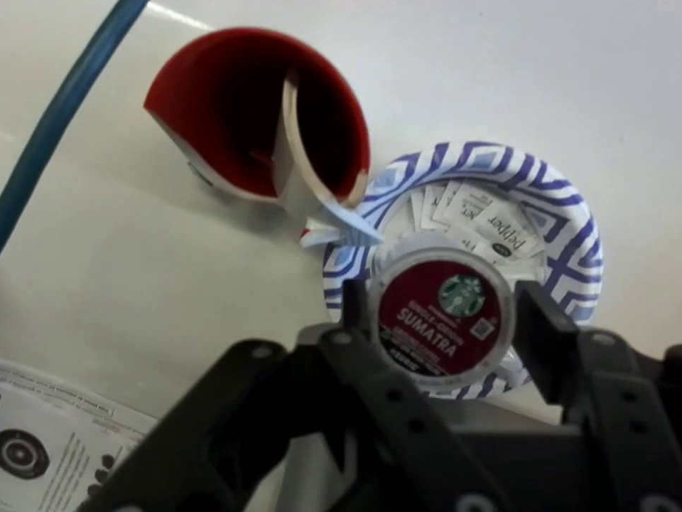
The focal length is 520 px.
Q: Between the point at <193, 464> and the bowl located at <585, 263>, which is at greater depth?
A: The bowl located at <585, 263>
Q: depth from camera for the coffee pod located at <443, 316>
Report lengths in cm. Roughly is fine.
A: ~16 cm
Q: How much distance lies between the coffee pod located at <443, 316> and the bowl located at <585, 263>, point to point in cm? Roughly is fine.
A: ~15 cm
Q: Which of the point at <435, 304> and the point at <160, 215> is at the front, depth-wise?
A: The point at <435, 304>
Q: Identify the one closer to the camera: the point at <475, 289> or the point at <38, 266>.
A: The point at <475, 289>
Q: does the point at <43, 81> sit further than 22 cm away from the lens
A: Yes
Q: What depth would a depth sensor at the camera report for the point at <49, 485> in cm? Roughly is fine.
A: ~40 cm
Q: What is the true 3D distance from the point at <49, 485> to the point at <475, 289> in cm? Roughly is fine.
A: ~39 cm
